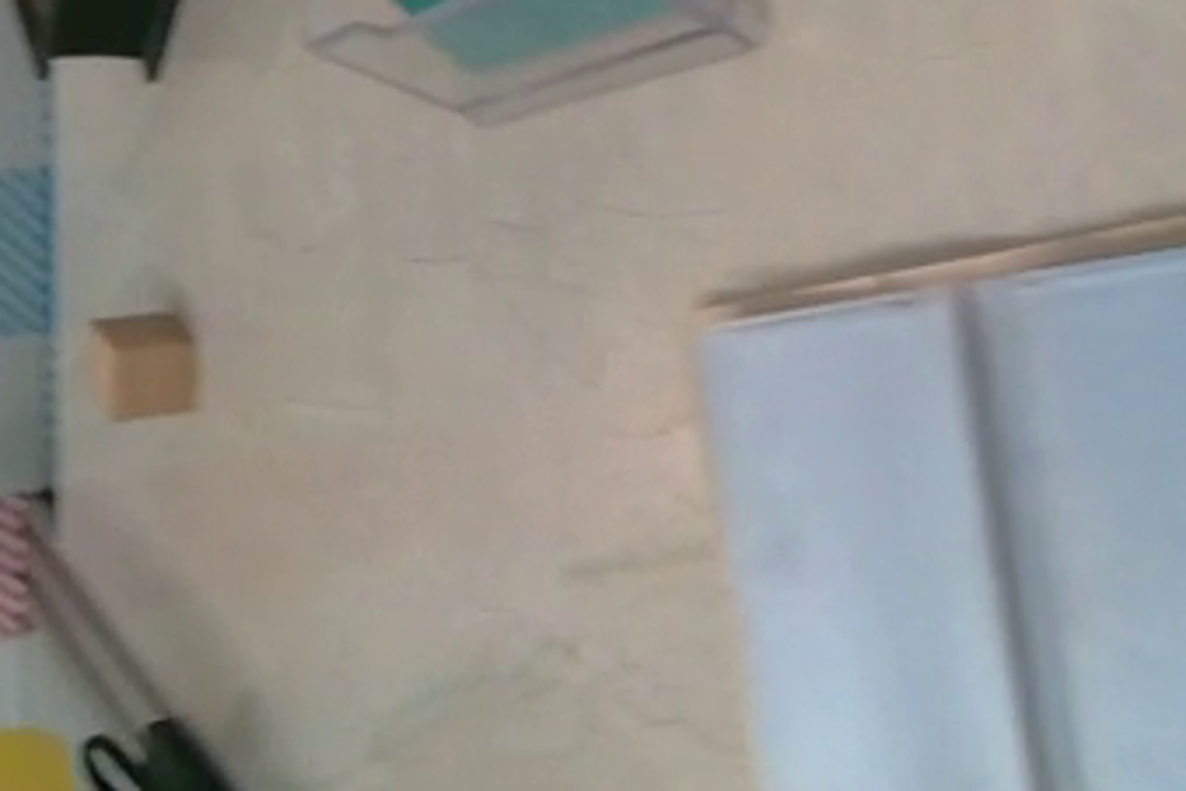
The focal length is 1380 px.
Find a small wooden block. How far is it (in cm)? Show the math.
Position in the image: (141, 351)
Endpoints: (143, 316), (143, 418)
Size in the image = 418 - 316 = 102 px
Physical size ~ 3.8 cm
Distance = focal length * physical size / size in the image = 1380 * 3.8 / 102 = 51.4 cm
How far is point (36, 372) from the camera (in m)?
0.715
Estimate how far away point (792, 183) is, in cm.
26.2
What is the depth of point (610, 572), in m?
0.318
